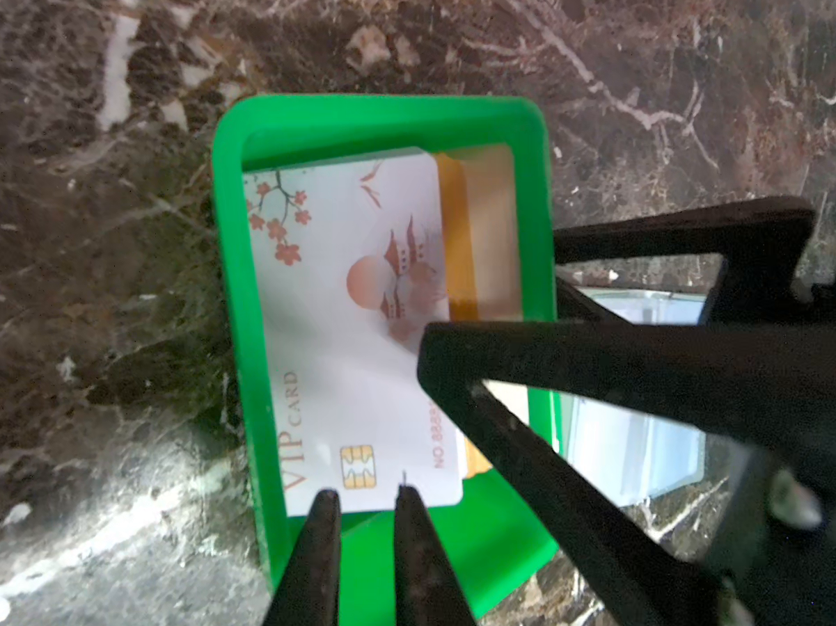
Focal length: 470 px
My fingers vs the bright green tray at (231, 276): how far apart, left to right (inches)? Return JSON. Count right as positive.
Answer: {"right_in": -1.0}
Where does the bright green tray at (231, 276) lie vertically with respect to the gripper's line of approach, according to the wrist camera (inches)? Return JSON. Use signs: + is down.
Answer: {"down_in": -1.6}
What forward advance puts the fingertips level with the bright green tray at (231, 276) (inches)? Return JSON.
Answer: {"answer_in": 0.8}
